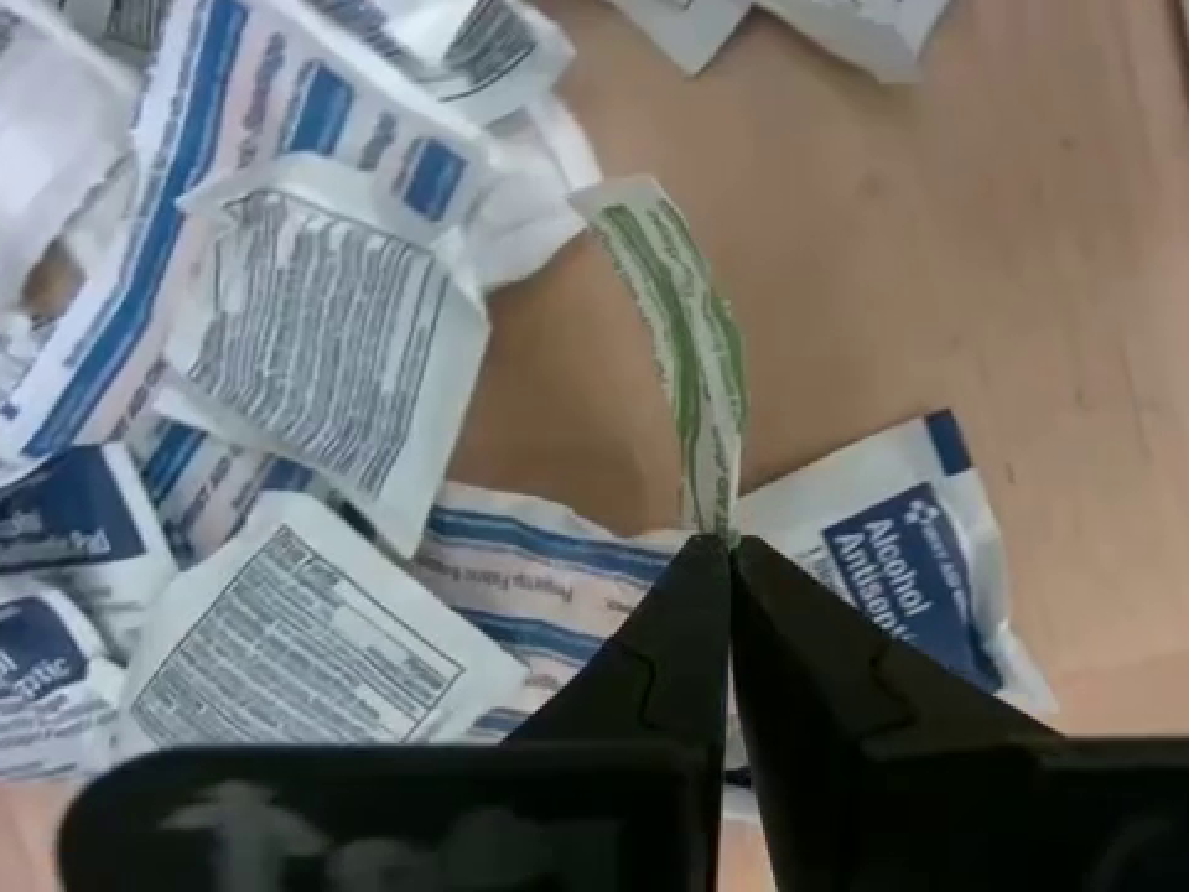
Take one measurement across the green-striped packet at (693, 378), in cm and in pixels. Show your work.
Real size: about 5.0 cm
Edges: (624, 178), (735, 497)
Size in the image = sqrt((735 - 624)^2 + (497 - 178)^2) = 338 px
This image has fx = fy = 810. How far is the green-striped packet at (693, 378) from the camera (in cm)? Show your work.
Distance = focal length * real size / size in the image = 810 * 5.0 / 338 = 12.0 cm
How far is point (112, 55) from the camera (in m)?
0.116
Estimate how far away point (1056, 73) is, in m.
0.113
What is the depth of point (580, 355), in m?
0.124
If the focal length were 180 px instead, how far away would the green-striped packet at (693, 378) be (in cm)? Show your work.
Distance = focal length * real size / size in the image = 180 * 5.0 / 338 = 2.7 cm
